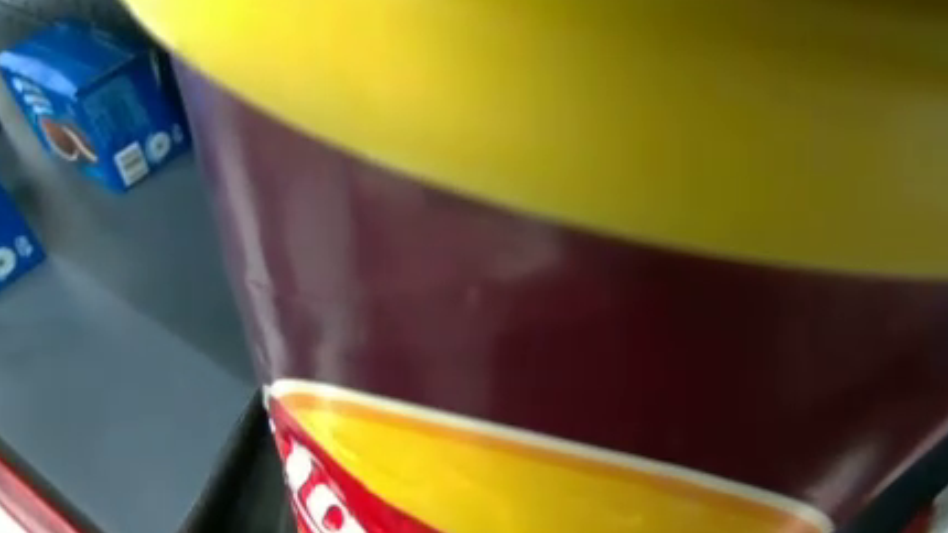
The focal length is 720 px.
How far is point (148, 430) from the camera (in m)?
0.452
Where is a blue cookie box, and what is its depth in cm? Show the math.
Pixel: (84, 82)
Opposite edges: (54, 25), (146, 176)
Span in pixels = √((146 − 54)² + (176 − 25)²) = 177 px
Real span ≈ 14.4 cm
Distance = focal length × real span / span in pixels = 720 × 14.4 / 177 = 58.6 cm
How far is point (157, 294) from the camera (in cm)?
53.0
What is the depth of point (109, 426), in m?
0.459
